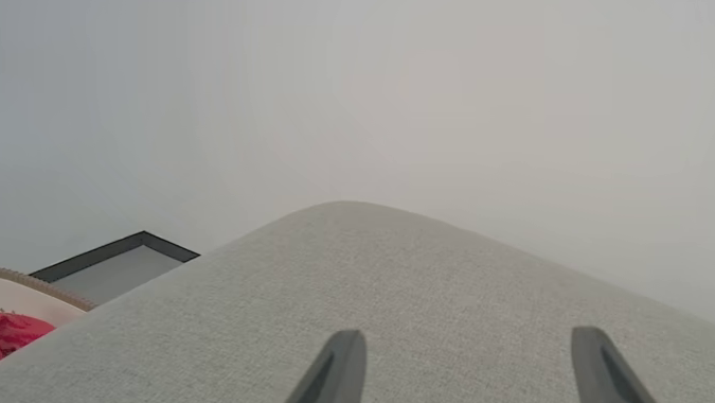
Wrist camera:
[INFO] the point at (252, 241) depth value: 46.9 cm
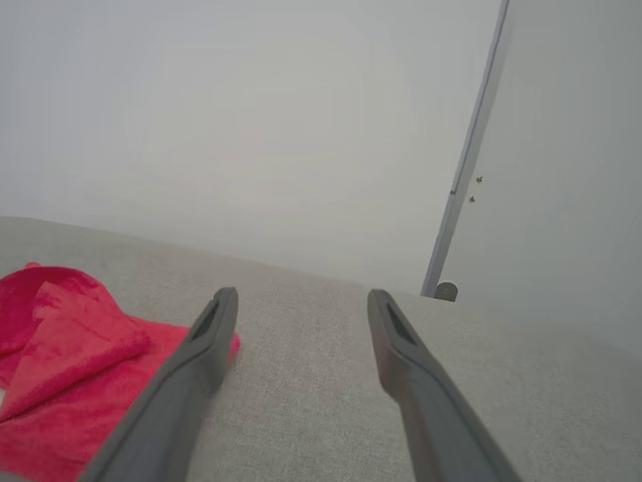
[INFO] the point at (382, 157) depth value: 56.9 cm
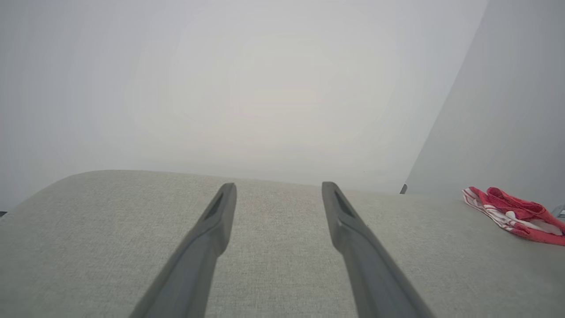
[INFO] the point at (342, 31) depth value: 50.6 cm
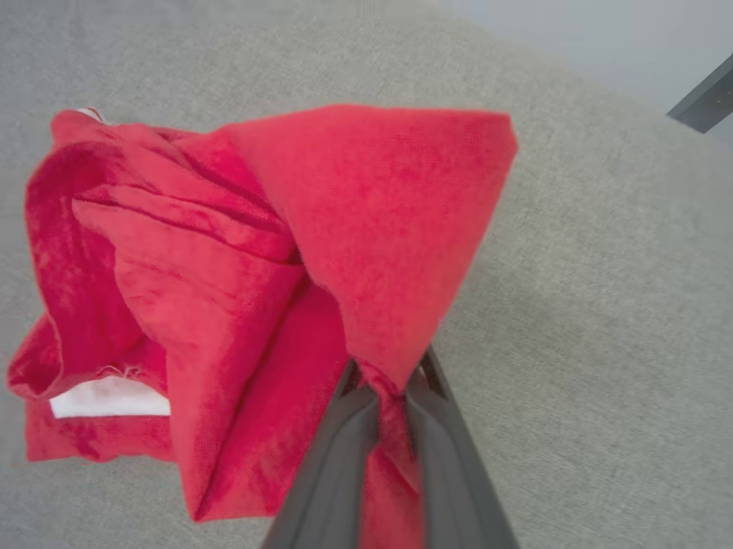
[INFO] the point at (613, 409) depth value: 18.7 cm
